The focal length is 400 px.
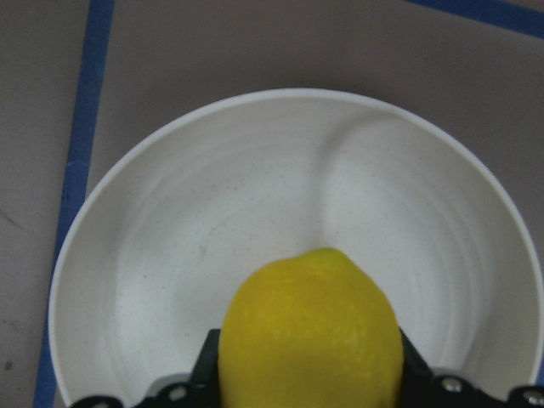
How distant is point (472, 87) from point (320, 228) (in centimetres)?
8.7

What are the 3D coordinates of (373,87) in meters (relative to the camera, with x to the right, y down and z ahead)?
(0.042, -0.049, 0.166)

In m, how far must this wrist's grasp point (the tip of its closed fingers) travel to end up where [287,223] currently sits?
0.051

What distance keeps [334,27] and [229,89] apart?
50 millimetres

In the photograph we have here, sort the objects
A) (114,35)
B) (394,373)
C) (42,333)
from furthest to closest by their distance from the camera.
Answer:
(42,333), (114,35), (394,373)

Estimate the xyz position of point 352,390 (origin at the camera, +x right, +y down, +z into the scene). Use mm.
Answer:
(25, 58, 124)

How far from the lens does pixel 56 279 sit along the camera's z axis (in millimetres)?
155

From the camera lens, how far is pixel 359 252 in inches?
6.89

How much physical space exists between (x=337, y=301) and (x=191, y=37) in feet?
0.394

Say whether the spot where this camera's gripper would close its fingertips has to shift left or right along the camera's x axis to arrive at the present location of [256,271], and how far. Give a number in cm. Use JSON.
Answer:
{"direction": "left", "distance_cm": 1.9}

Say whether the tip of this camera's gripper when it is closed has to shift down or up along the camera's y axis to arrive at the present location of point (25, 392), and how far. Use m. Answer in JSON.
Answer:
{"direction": "down", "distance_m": 0.035}

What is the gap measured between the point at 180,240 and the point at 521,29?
0.554 feet

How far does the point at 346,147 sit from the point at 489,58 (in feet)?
0.233

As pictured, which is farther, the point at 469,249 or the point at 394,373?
the point at 469,249

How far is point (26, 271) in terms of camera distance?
182 millimetres

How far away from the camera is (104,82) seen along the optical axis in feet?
0.548

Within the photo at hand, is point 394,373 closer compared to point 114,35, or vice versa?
point 394,373

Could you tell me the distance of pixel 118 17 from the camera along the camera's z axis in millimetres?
162

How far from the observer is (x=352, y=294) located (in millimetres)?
143

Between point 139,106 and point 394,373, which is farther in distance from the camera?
point 139,106

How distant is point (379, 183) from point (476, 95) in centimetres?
5.5

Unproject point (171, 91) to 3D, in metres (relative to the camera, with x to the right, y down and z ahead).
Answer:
(-0.043, -0.048, 0.167)

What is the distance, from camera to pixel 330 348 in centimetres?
13.1

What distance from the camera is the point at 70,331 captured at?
0.162 meters

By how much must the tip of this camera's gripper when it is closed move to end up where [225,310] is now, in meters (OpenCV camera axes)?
(-0.034, -0.009, 0.020)

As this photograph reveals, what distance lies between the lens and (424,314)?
180 millimetres

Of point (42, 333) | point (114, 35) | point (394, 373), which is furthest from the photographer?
point (42, 333)
